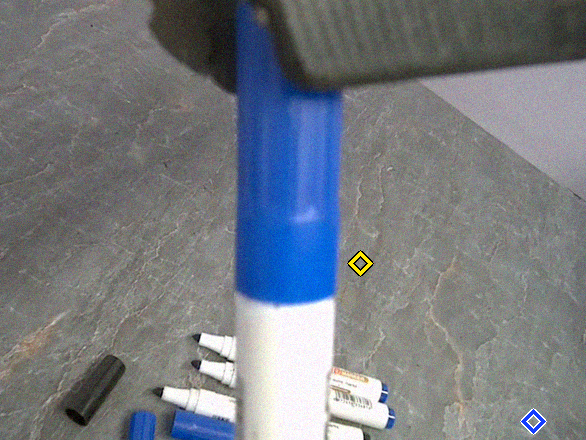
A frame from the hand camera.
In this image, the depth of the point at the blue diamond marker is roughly 35.0 cm.
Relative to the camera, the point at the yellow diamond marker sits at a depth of 38.9 cm.
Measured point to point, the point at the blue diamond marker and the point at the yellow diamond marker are 15.8 cm apart.
